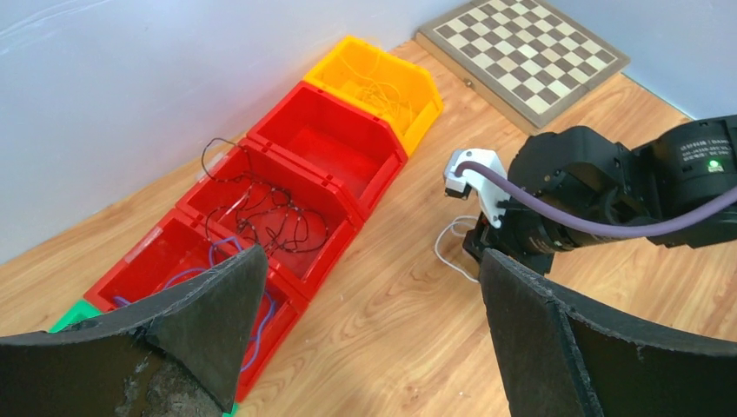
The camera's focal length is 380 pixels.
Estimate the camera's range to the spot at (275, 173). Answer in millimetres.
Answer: about 480 mm
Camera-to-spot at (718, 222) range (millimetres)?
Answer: about 242 mm
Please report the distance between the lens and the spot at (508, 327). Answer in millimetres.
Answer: about 118 mm
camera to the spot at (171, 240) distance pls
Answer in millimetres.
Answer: about 419 mm
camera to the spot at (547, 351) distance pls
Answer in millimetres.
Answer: about 93 mm
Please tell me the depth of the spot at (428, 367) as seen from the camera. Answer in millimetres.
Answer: about 432 mm
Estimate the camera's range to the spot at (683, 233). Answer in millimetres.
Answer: about 260 mm
